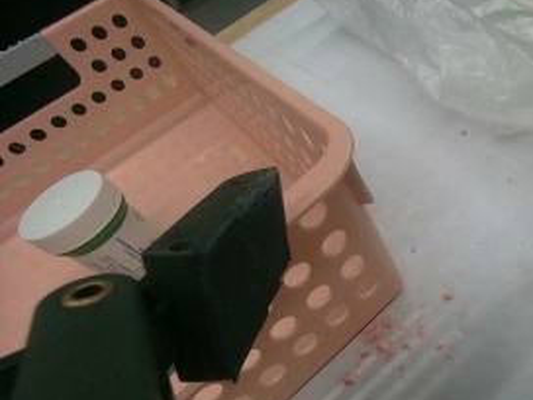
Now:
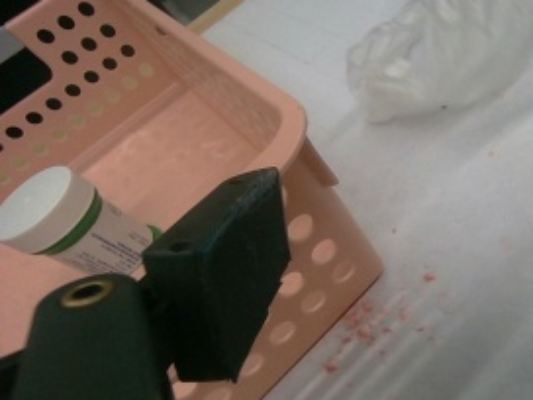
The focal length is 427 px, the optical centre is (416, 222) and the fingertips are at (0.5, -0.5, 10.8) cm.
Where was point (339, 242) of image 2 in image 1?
[367, 258]
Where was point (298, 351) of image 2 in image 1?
[318, 364]
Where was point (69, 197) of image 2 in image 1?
[99, 201]
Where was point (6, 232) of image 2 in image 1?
[36, 232]
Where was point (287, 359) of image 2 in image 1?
[307, 371]
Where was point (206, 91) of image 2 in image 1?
[229, 102]
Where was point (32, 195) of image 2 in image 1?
[63, 196]
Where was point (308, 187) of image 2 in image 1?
[346, 205]
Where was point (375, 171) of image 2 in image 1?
[396, 191]
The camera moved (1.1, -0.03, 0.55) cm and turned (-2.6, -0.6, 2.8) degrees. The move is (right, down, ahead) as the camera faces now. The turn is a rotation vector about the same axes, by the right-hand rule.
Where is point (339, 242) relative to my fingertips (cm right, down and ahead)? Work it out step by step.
In image 1: (367, 258)
Lens distortion: small
Without the rotation = (367, 258) rotated by (2.6, 0.6, -2.8) degrees = (373, 241)
Parallax in x = 373 - 339 = 34 px
Pixels from centre = 373 - 416 = -43 px
Depth = (focal length * move right - pixels from centre * move ahead) / parallax = (427 * 1.1 - (-43) * 0.55) / 34 = (469.7 - (-23.65)) / 34 = 493.35 / 34 = 14.5 cm
Right of the camera = (x - centre x) * depth / focal length = (339 - 416) * 14.5 / 427 = -2.6 cm
Down from the camera = (y - centre y) * depth / focal length = (242 - 222) * 14.5 / 427 = 0.7 cm
From the fingertips = (right, down, depth) - fingertips = (-2.6, 0.7, 14.5) - (0.5, -0.5, 10.8) = (-3.1, 1.2, 3.7) cm
Is that point where the fingertips would close? no
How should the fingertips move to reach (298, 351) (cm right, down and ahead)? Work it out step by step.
In image 1: (318, 364)
Lens distortion: small
Without the rotation = (318, 364) rotated by (2.6, 0.6, -2.8) degrees = (331, 347)
Parallax in x = 331 - 298 = 33 px
Pixels from centre = 331 - 416 = -85 px
Depth = (focal length * move right - pixels from centre * move ahead) / parallax = (427 * 1.1 - (-85) * 0.55) / 33 = (469.7 - (-46.75)) / 33 = 516.45 / 33 = 15.7 cm
Right of the camera = (x - centre x) * depth / focal length = (298 - 416) * 15.7 / 427 = -4.3 cm
Down from the camera = (y - centre y) * depth / focal length = (351 - 222) * 15.7 / 427 = 4.7 cm
From the fingertips = (right, down, depth) - fingertips = (-4.3, 4.7, 15.7) - (0.5, -0.5, 10.8) = (-4.8, 5.2, 4.9) cm
Is that point where the fingertips would close? no
